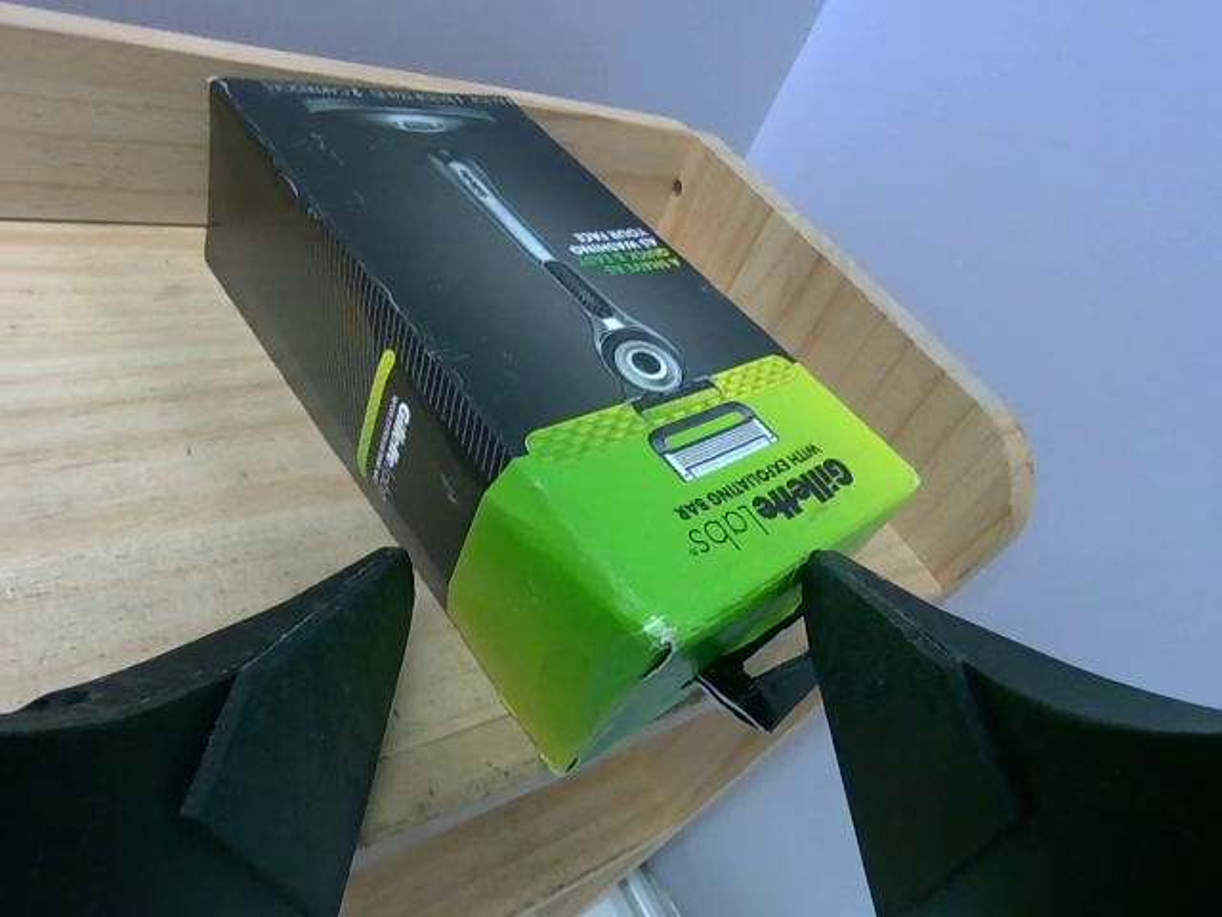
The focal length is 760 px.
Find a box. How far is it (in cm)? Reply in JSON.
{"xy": [604, 467], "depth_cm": 13.8}
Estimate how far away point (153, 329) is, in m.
0.20
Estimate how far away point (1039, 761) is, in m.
0.06
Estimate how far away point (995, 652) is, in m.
0.09
